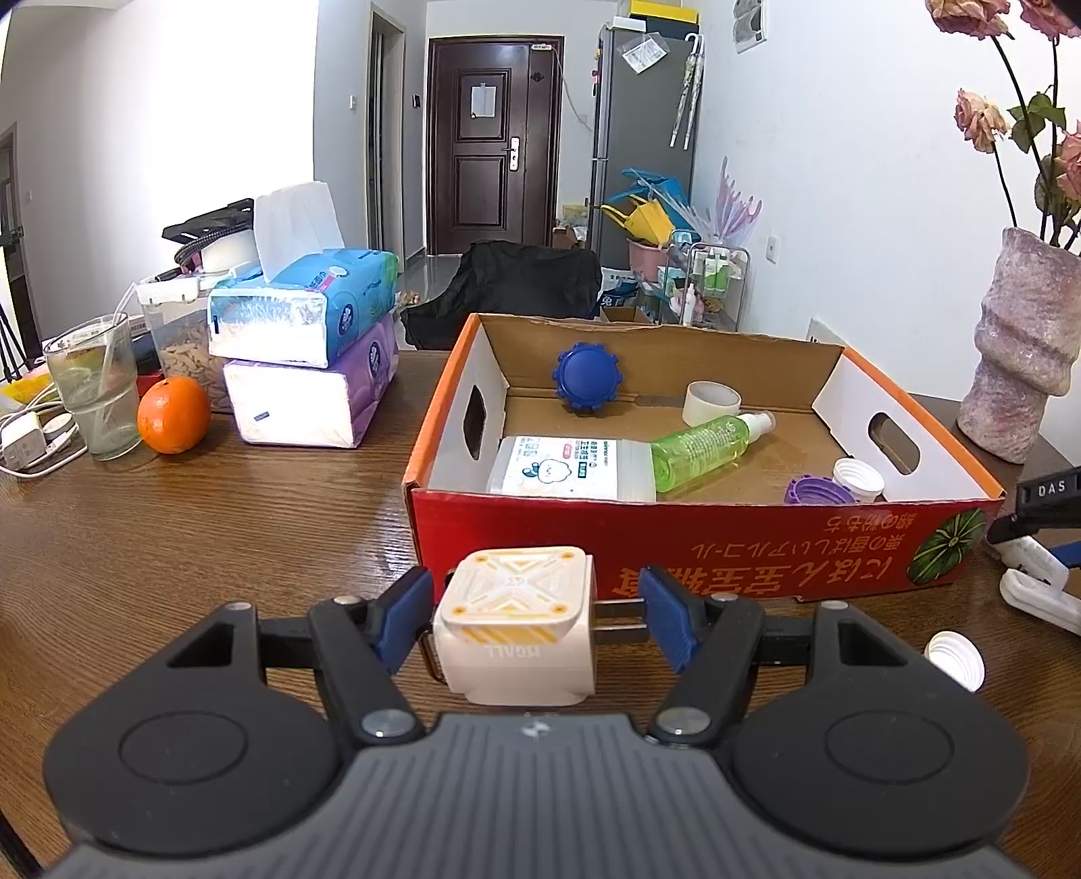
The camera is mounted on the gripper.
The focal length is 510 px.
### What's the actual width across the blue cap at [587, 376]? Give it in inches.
2.1 in

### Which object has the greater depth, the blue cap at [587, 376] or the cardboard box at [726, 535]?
the blue cap

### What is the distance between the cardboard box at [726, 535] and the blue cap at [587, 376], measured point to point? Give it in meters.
0.200 m

